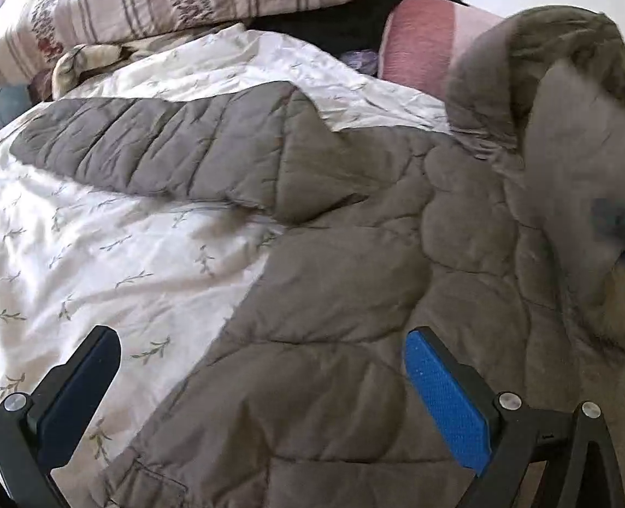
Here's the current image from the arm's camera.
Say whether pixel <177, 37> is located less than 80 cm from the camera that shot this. Yes.
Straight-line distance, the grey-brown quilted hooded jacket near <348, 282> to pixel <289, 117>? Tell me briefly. Somewhere around 16.1 cm.
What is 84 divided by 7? It is 12.
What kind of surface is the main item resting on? It rests on what looks like a bed covered with a white, leaf-patterned sheet.
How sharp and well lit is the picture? The picture is evenly lit and mostly clear, though somewhat soft, with some blur at the right side.
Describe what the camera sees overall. A grey-brown quilted jacket with a hood is spread out, with one sleeve stretched to the left, over white fabric with a leafy sprig print. Patterned fabric and a reddish-pink item that looks like a pillow are visible at the back. Two dark gripper fingers, one with a bright blue pad, reach in from the bottom of the view.
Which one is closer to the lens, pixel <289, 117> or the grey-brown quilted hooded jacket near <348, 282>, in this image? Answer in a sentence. The closer one is the grey-brown quilted hooded jacket near <348, 282>.
